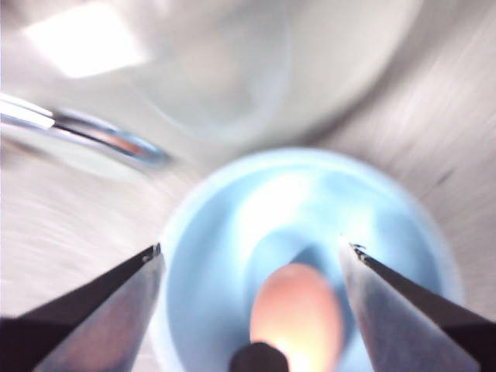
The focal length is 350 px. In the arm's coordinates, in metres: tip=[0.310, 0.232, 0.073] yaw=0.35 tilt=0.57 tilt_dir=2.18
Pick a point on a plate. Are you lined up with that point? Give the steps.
Plate: at (232, 232)
Going straight down, the gripper lands at: (268, 251)
Offset right in the image: about -0.016 m
Offset up in the image: about 0.009 m
Image right, in the arm's axes = (cos(yaw), sin(yaw)) = (cos(0.35), sin(0.35)) = (0.939, 0.343)
Image up, in the arm's axes = (-sin(yaw), cos(yaw)) = (-0.343, 0.939)
Move = offset right * image right + offset up * image up = -0.016 * (0.939, 0.343) + 0.009 * (-0.343, 0.939) = (-0.018, 0.003) m
Goal = tip + move = (0.310, 0.232) + (-0.018, 0.003) = (0.292, 0.235) m
Length of the move = sqrt((-0.018)^2 + 0.003^2) = 0.018 m
Lined up (within 0.02 m)? 0.018 < 0.02, so yes
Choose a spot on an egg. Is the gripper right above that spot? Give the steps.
Egg: at (299, 314)
Going straight down, the gripper lands at: (268, 251)
Offset right in the image: about 0.017 m
Offset up in the image: about -0.027 m
Image right, in the arm's axes = (cos(yaw), sin(yaw)) = (cos(0.35), sin(0.35)) = (0.939, 0.343)
Image up, in the arm's axes = (-sin(yaw), cos(yaw)) = (-0.343, 0.939)
Move = offset right * image right + offset up * image up = 0.017 * (0.939, 0.343) + (-0.027) * (-0.343, 0.939) = (0.025, -0.020) m
Goal = tip + move = (0.310, 0.232) + (0.025, -0.020) = (0.335, 0.212) m
Length of the move = sqrt(0.025^2 + (-0.020)^2) = 0.032 m
Lined up (within 0.02 m)? 0.032 >= 0.02, so no
